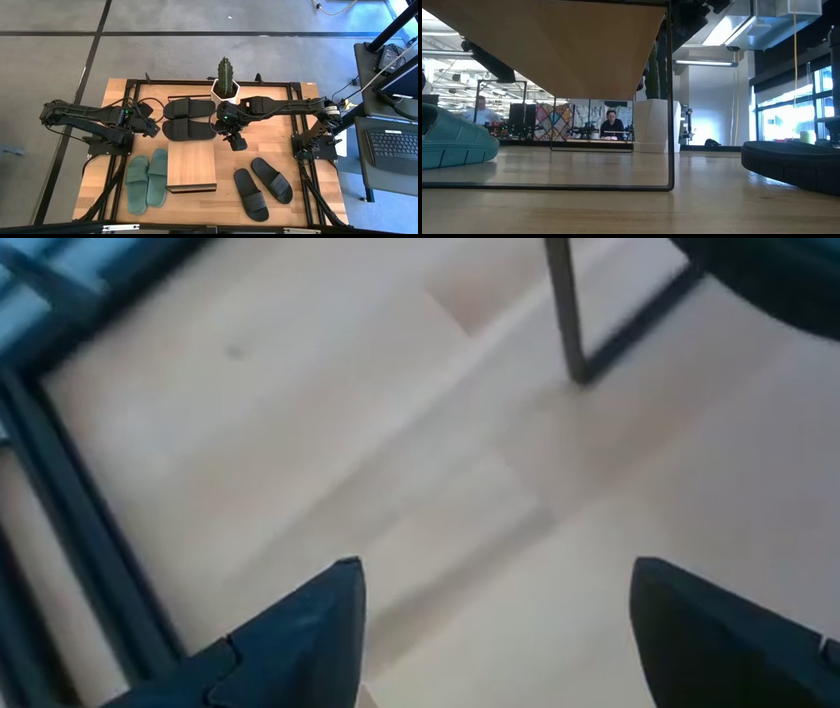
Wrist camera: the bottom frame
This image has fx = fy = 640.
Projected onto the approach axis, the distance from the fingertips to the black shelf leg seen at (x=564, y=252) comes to 9.8 cm.
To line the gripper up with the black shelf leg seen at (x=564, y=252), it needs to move 3.0 cm to the right.
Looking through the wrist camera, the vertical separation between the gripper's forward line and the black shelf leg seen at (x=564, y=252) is 5.5 cm up.
